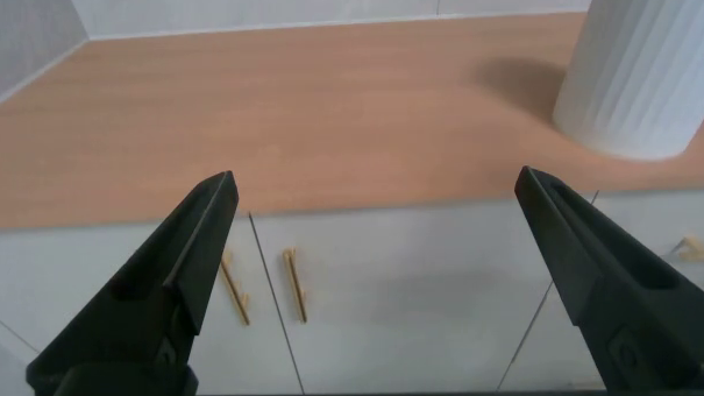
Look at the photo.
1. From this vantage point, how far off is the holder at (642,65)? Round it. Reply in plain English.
Approximately 0.34 m.
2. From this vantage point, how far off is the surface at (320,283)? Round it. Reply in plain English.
Approximately 0.47 m.
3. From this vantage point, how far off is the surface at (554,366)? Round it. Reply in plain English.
Approximately 0.74 m.
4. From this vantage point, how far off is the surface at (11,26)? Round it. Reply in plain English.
Approximately 0.58 m.
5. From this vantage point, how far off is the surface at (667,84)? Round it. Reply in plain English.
Approximately 0.34 m.
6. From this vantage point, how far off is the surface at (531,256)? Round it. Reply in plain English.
Approximately 0.46 m.
